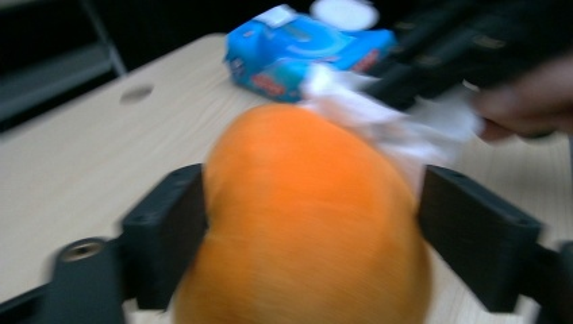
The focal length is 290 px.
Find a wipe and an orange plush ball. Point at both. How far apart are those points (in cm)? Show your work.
Wipe: pixel (420, 135), depth ≈ 13.0 cm
Orange plush ball: pixel (312, 255), depth ≈ 7.9 cm
Difference in the image plane ≈ 6.4 cm
Depth difference = 13.0 − 7.9 = 5.1 cm
Straight-line distance = √(difference in the image plane² + depth difference²) = √(6.4² + 5.1²) = 8.2 cm
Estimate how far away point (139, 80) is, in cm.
49.2
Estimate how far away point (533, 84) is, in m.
0.130
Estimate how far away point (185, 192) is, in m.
0.076
